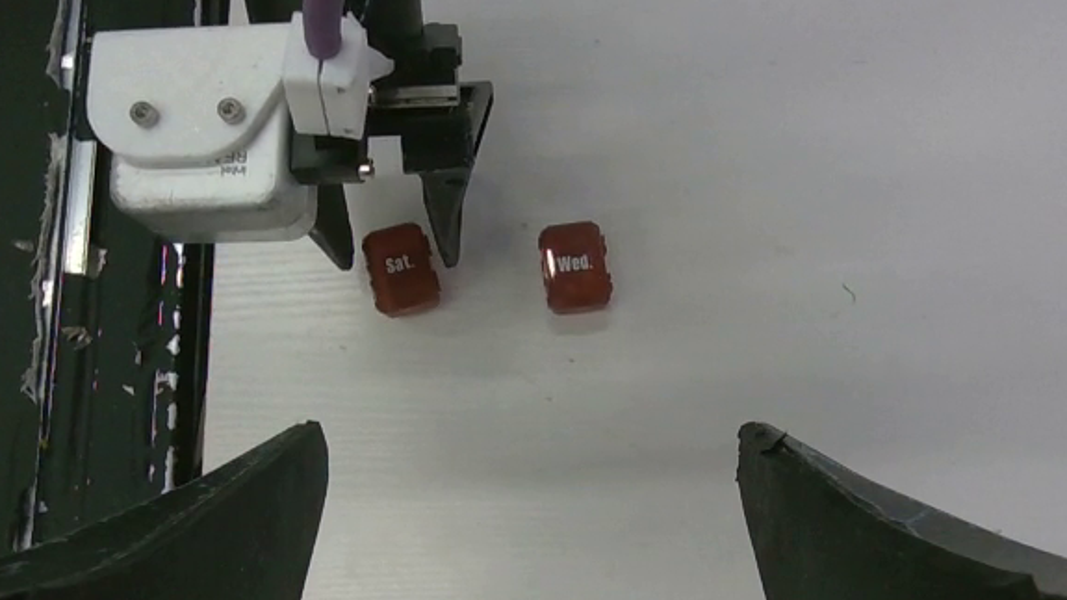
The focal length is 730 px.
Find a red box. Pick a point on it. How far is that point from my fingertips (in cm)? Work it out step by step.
Where the fingertips would meet: at (530, 437), depth: about 14.9 cm
Red box: at (398, 251), depth: about 32.4 cm
Ahead = object depth - fingertip depth = 32.4 - 14.9 = 17.5 cm
Right of the fingertips: about -6.2 cm
Down from the fingertips: about -6.3 cm
Straight-line distance = sqrt(ahead^2 + right^2 + down^2) = sqrt(17.5^2 + (-6.2)^2 + (-6.3)^2) = 19.6 cm
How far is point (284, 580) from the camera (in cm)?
12.4
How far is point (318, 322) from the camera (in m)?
0.34
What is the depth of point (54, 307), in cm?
34.0
